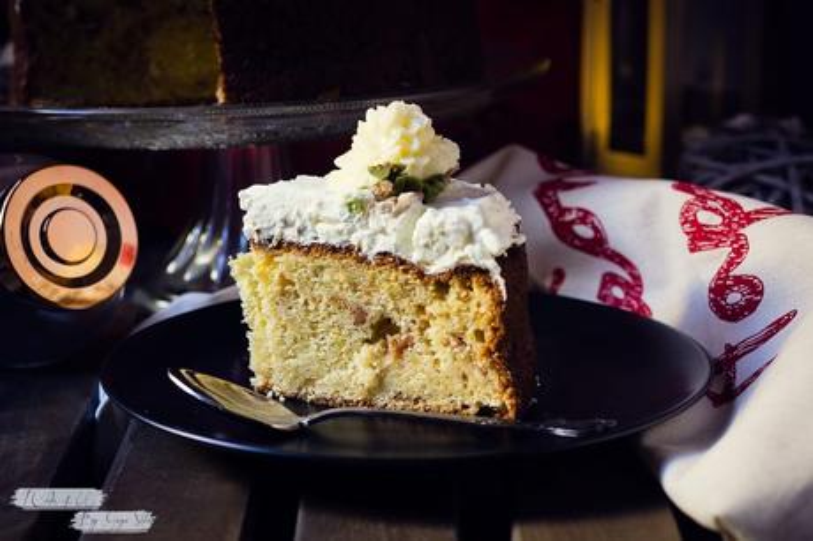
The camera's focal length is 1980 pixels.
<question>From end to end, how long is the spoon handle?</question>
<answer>About 0.093 m</answer>
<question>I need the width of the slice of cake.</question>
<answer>About 0.088 m</answer>
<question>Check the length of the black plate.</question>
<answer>About 0.196 m</answer>
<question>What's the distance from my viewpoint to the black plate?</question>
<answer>About 0.679 m</answer>
